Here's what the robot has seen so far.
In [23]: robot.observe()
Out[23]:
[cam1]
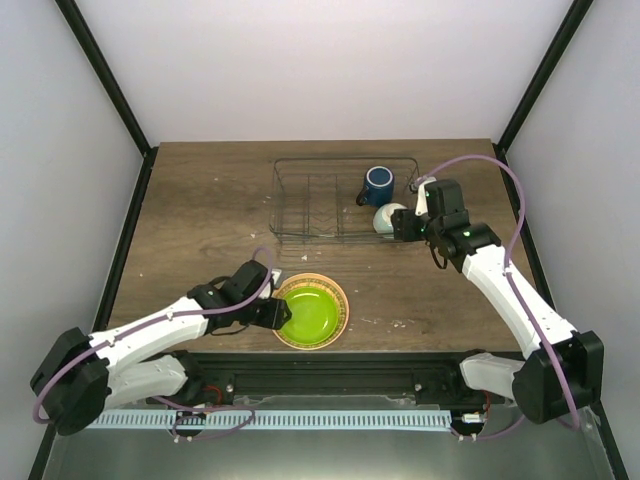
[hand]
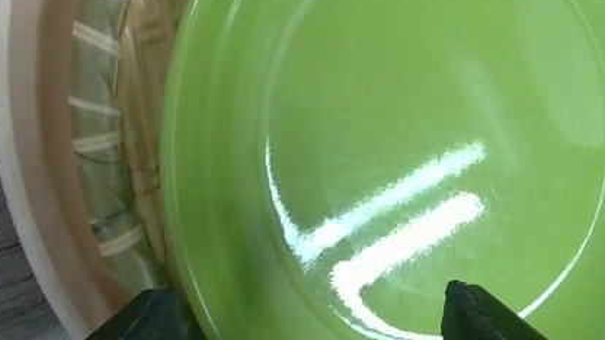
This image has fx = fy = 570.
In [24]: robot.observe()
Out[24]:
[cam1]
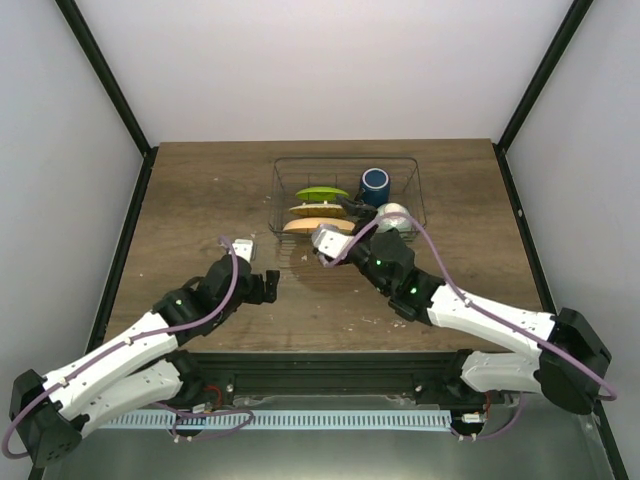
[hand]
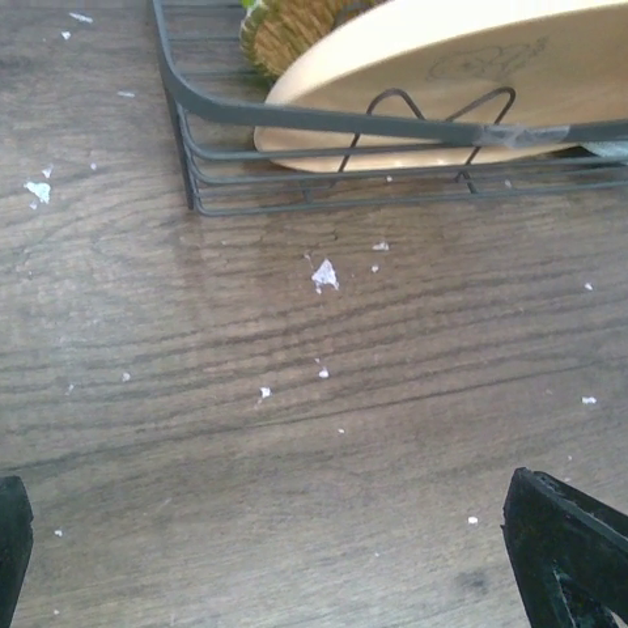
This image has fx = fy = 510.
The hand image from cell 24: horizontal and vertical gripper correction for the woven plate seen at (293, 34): 1.5 cm right / 9.5 cm up
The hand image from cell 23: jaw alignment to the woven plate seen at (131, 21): 3.3 cm left / 4.3 cm up
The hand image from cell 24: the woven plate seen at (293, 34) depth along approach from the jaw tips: 23.7 cm
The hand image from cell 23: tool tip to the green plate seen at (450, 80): 6.9 cm
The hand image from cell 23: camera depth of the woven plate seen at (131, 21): 10.4 cm
